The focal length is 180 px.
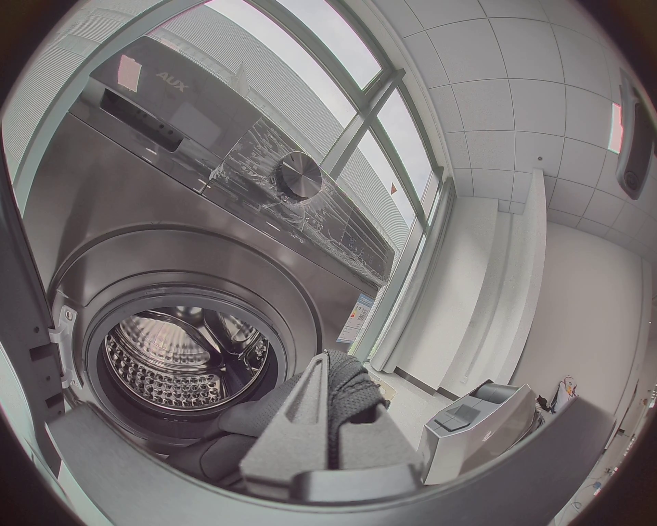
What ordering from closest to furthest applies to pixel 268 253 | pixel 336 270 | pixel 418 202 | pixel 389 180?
pixel 268 253 < pixel 336 270 < pixel 389 180 < pixel 418 202

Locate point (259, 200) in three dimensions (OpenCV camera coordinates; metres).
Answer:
(-0.076, -0.068, 0.184)

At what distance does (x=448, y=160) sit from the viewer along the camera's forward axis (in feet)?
6.289

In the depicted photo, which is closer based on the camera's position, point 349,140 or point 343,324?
point 343,324

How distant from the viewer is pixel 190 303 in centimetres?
16.6

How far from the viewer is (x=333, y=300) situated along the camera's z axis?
0.991 feet

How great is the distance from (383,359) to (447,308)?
40.53 inches

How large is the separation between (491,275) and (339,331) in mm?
2686

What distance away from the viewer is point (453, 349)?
1.731 metres

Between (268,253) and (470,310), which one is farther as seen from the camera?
(470,310)

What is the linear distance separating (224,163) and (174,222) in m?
0.078

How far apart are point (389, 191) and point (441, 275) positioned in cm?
136.4

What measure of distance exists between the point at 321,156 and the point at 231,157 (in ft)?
3.797

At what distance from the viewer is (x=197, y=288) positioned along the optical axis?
170 mm

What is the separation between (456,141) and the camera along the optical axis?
62.11 inches

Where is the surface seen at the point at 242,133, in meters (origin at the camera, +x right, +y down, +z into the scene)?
(-0.091, -0.138, 0.152)

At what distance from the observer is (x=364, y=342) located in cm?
188.3

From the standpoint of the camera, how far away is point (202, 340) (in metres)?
0.431

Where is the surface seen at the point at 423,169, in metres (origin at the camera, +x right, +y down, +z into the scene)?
(1.216, -1.188, 1.940)

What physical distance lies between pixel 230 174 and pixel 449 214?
2.893 m

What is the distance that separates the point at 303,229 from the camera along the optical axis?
228 mm

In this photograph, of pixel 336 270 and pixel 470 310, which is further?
pixel 470 310

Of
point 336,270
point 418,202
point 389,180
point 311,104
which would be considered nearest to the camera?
point 336,270
